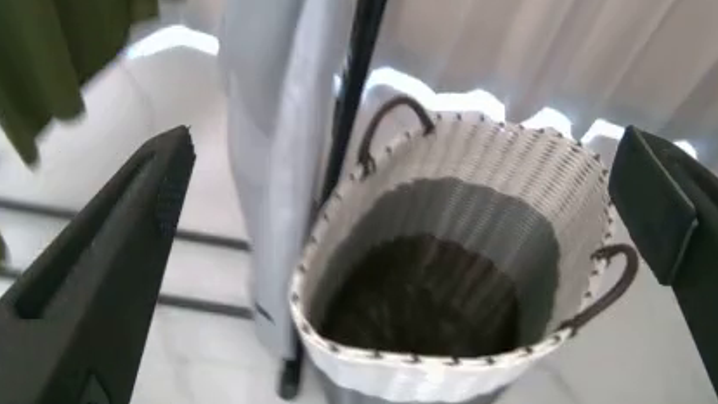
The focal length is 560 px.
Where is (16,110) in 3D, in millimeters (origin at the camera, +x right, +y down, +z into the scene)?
(-410, -110, 659)

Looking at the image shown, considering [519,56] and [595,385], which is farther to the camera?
[519,56]

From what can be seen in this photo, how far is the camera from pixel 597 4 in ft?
4.173

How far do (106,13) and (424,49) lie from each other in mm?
874

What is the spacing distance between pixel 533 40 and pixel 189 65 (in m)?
0.867

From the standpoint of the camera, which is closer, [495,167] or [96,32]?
[96,32]

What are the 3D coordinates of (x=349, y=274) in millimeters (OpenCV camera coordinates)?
(-16, 125, 992)

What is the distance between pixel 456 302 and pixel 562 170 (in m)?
0.357

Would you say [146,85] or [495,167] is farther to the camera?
[146,85]

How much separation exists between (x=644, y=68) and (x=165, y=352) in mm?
1296

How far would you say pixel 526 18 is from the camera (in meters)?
1.323

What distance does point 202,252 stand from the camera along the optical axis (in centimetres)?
111.4

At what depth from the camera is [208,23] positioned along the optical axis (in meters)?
1.431

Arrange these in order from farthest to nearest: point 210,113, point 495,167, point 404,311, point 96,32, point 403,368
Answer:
point 210,113, point 404,311, point 495,167, point 96,32, point 403,368

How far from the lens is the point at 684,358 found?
1.197m

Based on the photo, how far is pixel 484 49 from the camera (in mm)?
1410

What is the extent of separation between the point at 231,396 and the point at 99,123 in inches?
26.65

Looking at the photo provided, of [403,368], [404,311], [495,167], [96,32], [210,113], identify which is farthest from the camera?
[210,113]

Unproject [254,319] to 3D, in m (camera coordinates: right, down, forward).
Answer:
(-0.193, 0.215, 1.052)

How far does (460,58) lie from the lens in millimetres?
1445

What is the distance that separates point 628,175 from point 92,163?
1.189 m

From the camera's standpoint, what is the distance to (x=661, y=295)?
1.273m

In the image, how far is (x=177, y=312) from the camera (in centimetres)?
103.3
